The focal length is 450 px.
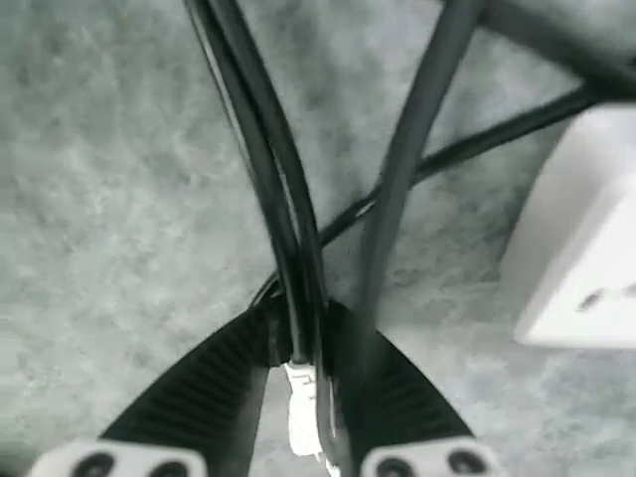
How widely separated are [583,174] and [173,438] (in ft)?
0.309

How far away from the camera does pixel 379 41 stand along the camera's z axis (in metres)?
0.083

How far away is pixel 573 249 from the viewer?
0.096 m

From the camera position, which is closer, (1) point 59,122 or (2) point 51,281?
(1) point 59,122

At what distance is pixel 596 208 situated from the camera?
0.090 metres

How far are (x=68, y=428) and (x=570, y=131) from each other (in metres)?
0.201

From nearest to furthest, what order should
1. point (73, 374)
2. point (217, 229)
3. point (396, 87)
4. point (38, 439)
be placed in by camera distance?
point (396, 87) < point (217, 229) < point (73, 374) < point (38, 439)

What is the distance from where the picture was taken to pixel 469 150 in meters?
0.093

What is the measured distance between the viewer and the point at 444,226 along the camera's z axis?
106 mm

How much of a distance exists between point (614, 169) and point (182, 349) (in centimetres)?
12.4

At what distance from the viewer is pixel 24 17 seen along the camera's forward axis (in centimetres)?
8.5

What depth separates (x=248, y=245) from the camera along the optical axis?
11.4cm

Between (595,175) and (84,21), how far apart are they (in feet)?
0.336

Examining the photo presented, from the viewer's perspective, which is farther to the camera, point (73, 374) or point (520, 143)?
point (73, 374)

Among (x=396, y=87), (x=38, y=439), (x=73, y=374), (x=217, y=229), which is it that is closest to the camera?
(x=396, y=87)

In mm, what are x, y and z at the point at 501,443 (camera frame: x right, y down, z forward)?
(59, 69, 152)

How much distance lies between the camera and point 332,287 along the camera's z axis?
11.5cm

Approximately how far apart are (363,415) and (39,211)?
9.4cm

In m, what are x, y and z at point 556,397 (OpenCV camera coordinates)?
(0.070, 0.048, 0.136)

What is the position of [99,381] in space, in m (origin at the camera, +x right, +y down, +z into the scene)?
(-0.079, 0.049, 0.157)

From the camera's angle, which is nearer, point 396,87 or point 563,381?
point 396,87

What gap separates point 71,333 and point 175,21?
0.351ft

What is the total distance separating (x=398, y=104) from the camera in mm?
90
